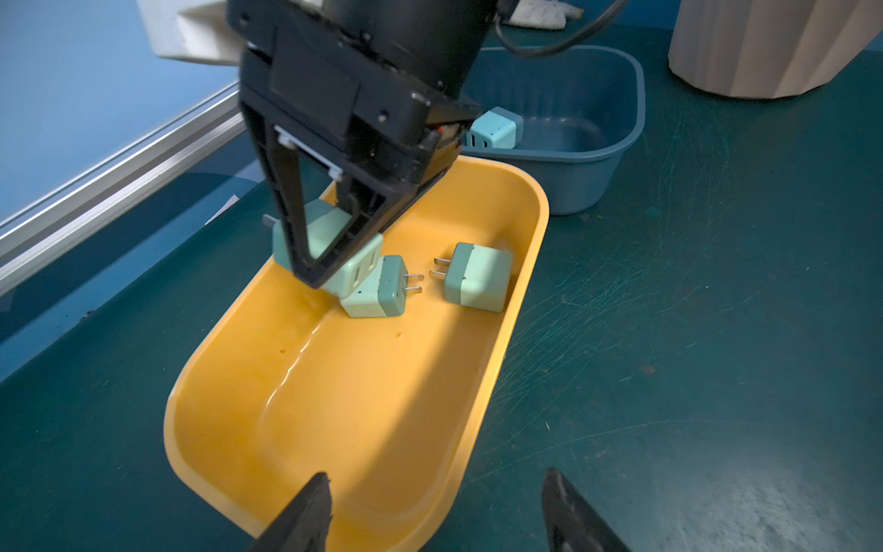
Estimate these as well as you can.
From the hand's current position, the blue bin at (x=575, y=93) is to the right.
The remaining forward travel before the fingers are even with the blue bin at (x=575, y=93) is 29.7 cm.
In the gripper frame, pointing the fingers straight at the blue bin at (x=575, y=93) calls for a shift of 13.9 cm to the right and 11.5 cm up.
